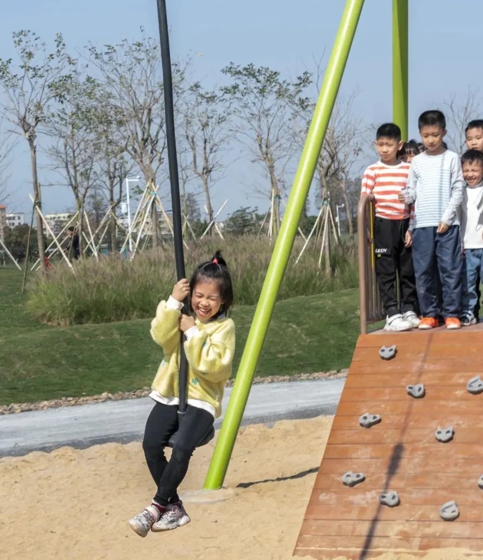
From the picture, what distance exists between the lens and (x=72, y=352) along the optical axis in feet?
52.3

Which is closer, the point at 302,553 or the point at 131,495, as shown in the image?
the point at 302,553

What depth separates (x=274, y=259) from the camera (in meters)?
7.89

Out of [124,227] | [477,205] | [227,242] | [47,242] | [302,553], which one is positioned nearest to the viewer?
[302,553]

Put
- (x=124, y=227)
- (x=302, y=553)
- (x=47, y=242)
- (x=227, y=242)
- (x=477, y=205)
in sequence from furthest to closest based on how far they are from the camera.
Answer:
(x=47, y=242) → (x=124, y=227) → (x=227, y=242) → (x=477, y=205) → (x=302, y=553)

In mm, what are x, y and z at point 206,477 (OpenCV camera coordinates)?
(-275, 1570, 8242)

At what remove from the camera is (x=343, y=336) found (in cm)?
1669

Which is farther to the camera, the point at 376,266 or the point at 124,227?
the point at 124,227

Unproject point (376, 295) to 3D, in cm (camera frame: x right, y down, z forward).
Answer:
(106, 12, 814)

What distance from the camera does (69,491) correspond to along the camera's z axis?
865cm

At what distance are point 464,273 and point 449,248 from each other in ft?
0.84

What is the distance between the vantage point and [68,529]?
768 centimetres

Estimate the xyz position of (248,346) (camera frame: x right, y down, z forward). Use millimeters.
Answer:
(53, 502, 7879)

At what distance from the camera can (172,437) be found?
15.5 feet

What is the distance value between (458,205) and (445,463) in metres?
2.06

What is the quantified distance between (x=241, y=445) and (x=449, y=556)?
14.0 feet

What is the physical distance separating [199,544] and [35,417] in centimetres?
560

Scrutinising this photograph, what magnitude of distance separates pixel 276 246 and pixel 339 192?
38293 mm

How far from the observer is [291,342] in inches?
649

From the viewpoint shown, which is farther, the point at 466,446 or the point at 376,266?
the point at 376,266

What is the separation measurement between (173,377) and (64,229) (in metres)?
26.3

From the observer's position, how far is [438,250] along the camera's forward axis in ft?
25.5

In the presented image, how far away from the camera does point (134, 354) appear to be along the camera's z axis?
15941 millimetres
